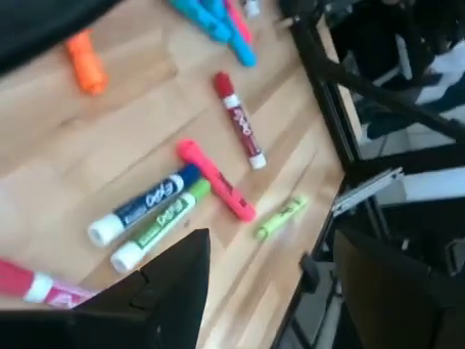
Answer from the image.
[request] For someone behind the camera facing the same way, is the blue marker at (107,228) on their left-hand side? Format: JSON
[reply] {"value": "yes"}
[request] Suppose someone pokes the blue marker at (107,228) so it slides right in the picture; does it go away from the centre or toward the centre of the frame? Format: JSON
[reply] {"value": "toward the centre"}
